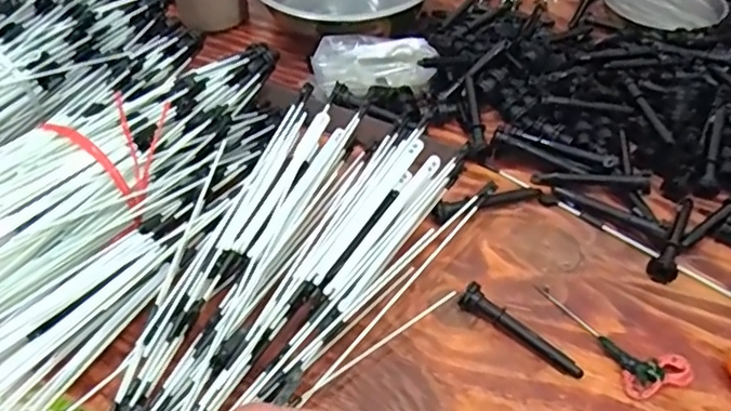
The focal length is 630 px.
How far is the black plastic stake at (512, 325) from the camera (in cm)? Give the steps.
Edge pixels: (466, 287), (579, 378)
Physical span ≈ 9.9 cm
Span in the image = √((579 − 466)² + (378 − 287)²) = 145 px
Depth = focal length × physical span / span in the image = 630 × 9.9 / 145 = 43.0 cm
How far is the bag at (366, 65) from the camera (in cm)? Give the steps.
Edge pixels: (310, 58), (437, 55)
Physical span ≈ 12.5 cm
Span in the image = √((437 − 310)² + (58 − 55)²) = 127 px
Depth = focal length × physical span / span in the image = 630 × 12.5 / 127 = 62.0 cm
